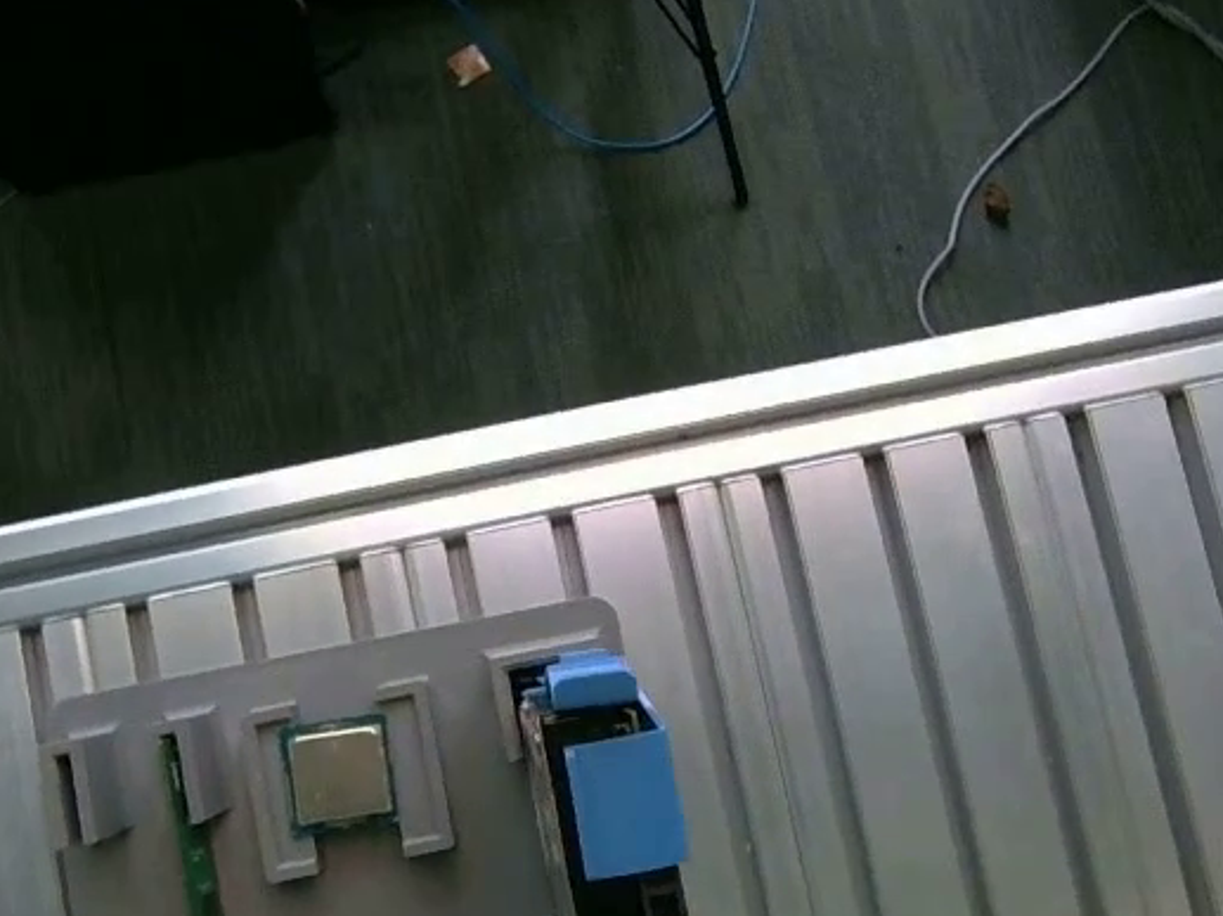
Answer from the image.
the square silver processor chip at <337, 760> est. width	3 cm
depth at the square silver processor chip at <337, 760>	31 cm
